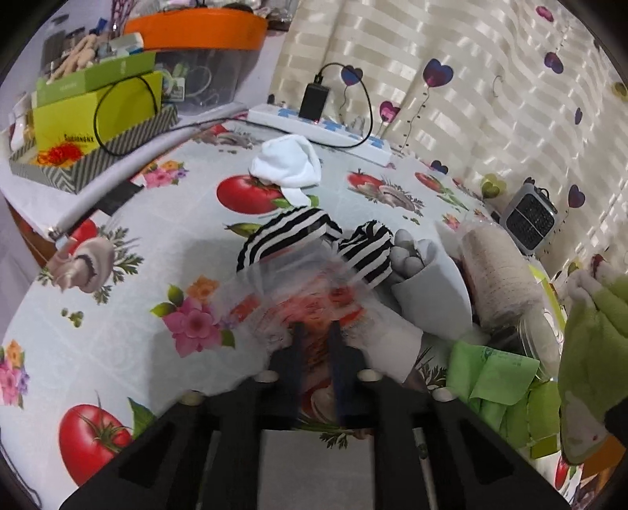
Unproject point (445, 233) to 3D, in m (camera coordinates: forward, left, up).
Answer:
(0.289, -0.178, 0.045)

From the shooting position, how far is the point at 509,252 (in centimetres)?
18.8

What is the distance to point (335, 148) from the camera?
361 mm

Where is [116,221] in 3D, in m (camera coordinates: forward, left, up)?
(0.156, 0.171, 0.039)

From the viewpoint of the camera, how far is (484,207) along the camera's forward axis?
460mm

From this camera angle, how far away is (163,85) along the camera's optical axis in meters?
0.282

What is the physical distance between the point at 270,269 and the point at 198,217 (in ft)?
0.316

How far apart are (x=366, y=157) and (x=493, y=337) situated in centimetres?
32.3

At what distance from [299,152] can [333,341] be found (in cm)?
19.0

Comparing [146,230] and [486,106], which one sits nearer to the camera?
[146,230]

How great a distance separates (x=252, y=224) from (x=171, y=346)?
0.387ft

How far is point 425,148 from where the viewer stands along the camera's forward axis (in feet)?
1.467

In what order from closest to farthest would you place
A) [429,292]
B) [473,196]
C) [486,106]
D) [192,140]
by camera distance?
[429,292]
[192,140]
[486,106]
[473,196]

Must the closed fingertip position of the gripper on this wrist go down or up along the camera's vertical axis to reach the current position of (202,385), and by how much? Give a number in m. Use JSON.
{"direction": "down", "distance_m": 0.030}

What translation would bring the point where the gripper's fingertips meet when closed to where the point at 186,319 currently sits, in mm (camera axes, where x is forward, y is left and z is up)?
(0, 77, 3)

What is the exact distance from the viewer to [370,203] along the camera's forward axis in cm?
27.1

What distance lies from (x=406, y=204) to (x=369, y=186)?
0.055m

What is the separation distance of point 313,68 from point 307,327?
510 mm

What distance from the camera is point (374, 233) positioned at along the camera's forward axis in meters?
0.168

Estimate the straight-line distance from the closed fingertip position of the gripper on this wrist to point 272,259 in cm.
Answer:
4.6

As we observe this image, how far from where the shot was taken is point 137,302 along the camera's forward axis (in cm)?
12.5

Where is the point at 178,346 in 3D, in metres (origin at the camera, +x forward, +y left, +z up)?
(0.119, 0.078, -0.046)

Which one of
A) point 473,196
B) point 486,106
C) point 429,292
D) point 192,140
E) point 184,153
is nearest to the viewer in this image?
point 429,292

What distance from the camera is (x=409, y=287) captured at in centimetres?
16.1

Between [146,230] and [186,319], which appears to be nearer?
[186,319]

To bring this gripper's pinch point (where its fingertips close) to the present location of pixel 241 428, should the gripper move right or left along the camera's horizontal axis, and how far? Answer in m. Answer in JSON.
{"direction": "left", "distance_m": 0.020}

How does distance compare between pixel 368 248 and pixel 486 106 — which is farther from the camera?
pixel 486 106
